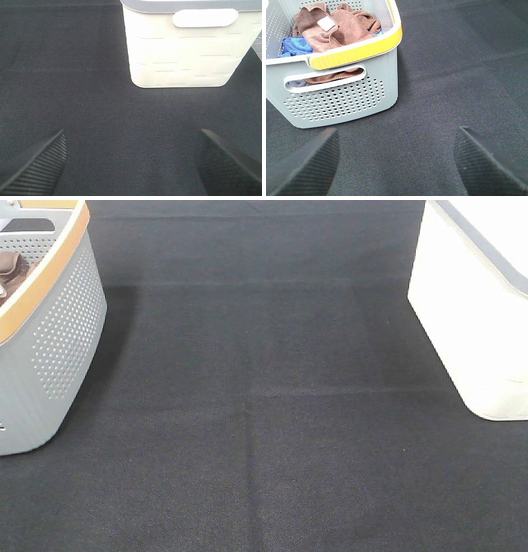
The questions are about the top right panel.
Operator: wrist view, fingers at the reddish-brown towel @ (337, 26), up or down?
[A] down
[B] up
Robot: B
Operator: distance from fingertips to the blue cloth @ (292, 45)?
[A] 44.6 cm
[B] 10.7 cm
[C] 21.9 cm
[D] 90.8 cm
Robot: A
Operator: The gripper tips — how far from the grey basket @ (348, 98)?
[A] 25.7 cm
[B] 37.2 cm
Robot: A
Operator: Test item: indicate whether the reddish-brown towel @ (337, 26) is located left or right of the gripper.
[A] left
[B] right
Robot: A
